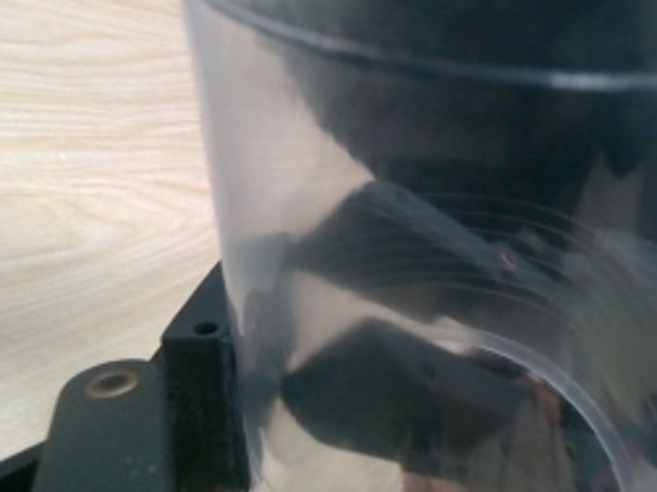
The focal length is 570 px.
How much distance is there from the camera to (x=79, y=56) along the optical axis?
0.34 m

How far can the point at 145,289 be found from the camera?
0.838 feet

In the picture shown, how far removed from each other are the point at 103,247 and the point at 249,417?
19.7 centimetres

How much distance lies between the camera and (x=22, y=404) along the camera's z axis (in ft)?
0.63

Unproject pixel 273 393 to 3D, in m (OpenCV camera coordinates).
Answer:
(-0.007, 0.019, 0.075)

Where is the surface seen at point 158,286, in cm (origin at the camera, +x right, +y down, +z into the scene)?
(-7.5, 1.8, 26.1)

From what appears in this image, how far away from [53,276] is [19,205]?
0.04 meters

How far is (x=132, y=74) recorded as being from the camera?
14.07 inches

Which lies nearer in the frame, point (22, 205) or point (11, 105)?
point (22, 205)

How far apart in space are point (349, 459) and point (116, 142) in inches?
10.77

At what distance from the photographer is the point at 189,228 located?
30.1cm

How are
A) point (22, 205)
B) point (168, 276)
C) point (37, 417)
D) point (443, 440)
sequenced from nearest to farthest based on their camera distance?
1. point (443, 440)
2. point (37, 417)
3. point (22, 205)
4. point (168, 276)

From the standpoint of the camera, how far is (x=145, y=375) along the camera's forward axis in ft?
0.25

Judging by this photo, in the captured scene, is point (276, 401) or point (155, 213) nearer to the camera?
point (276, 401)

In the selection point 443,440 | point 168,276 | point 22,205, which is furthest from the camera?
point 168,276

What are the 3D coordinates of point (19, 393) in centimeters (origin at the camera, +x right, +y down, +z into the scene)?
(-9.8, 4.7, 19.3)

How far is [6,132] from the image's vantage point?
26.0cm

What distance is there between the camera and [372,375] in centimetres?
6.7

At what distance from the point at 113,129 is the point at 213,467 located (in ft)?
0.88

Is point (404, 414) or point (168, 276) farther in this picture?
point (168, 276)

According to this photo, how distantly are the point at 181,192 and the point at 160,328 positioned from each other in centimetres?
9.5

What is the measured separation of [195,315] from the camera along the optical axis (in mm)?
85

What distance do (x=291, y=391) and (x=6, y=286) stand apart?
0.586 ft
